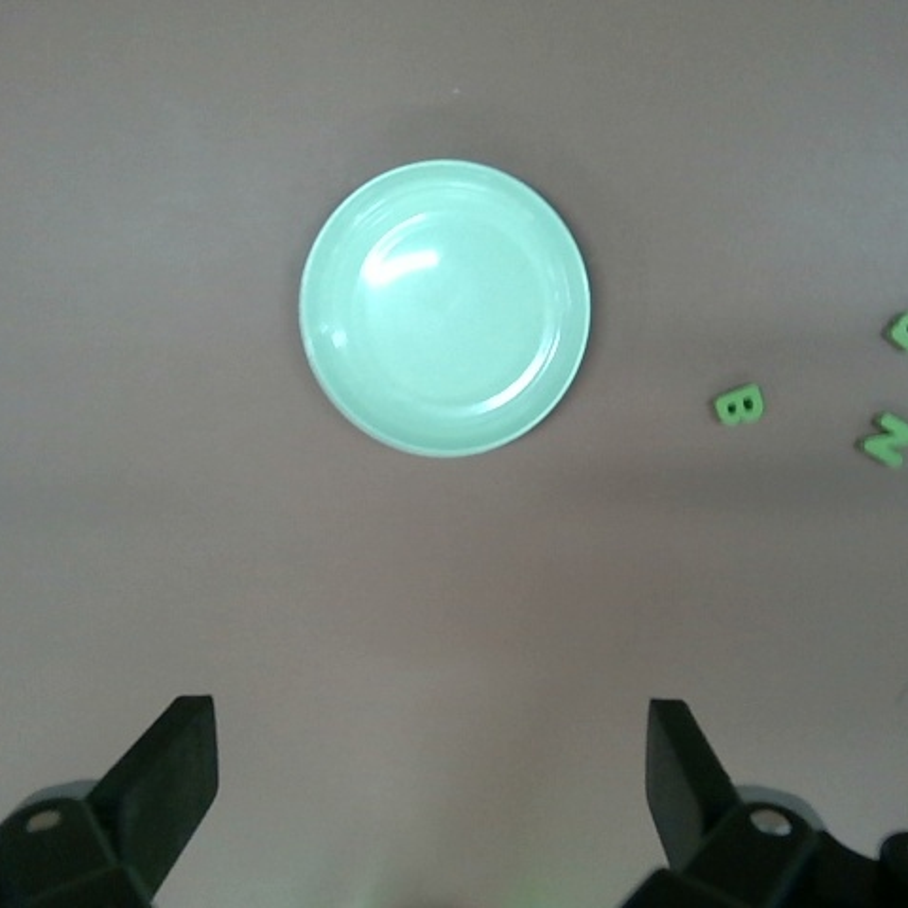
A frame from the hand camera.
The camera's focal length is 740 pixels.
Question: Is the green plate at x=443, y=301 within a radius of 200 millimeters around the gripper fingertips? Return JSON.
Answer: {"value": false}

